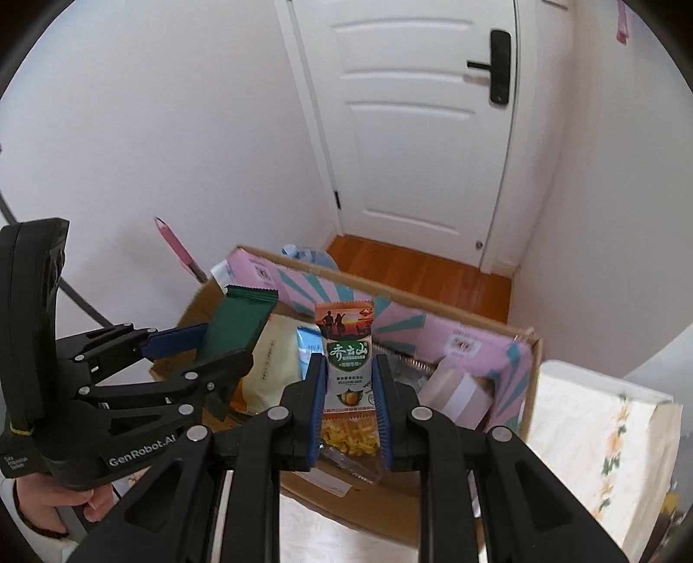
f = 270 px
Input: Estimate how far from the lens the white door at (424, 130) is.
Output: 800 mm
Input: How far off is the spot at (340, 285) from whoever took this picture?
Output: 234 mm
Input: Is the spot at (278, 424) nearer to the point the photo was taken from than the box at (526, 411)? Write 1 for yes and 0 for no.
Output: 1
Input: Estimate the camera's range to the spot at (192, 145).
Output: 587 mm
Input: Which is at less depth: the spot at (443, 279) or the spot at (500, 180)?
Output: the spot at (500, 180)
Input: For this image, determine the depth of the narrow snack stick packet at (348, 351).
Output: 107 mm
